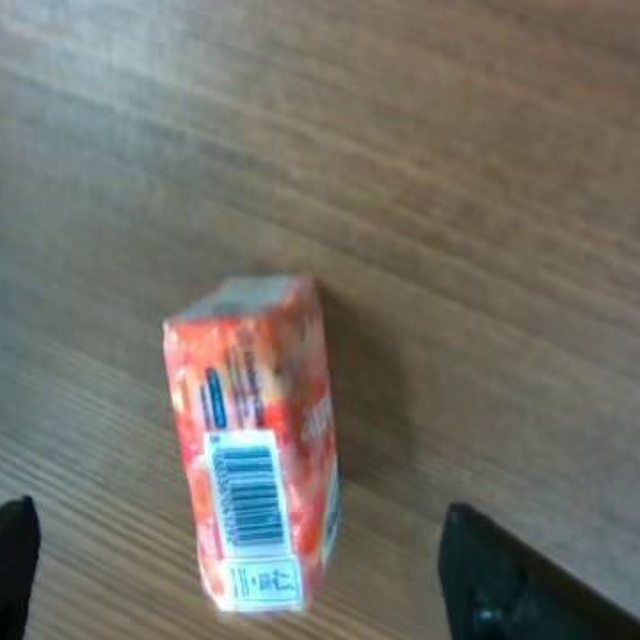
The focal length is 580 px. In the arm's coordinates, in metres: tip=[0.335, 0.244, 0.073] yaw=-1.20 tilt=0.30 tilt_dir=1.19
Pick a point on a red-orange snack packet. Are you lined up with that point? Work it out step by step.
Red-orange snack packet: pixel (246, 345)
Where the gripper would land: (270, 446)
Gap right in the picture ~ -0.005 m
Gap up in the picture ~ 0.023 m
Picture right, in the arm's axes = (cos(yaw), sin(yaw)) = (cos(-1.20), sin(-1.20)) = (0.362, -0.932)
Picture up, in the arm's axes = (-sin(yaw), cos(yaw)) = (0.932, 0.362)
Move = gap right * picture right + gap up * picture up = -0.005 * (0.362, -0.932) + 0.023 * (0.932, 0.362) = (0.020, 0.013) m
New position = tip + move = (0.335, 0.244) + (0.020, 0.013) = (0.355, 0.257) m
Length of the move = sqrt(0.020**2 + 0.013**2) = 0.024 m
Lined up (within 0.02 m)? 0.024 >= 0.02, so no
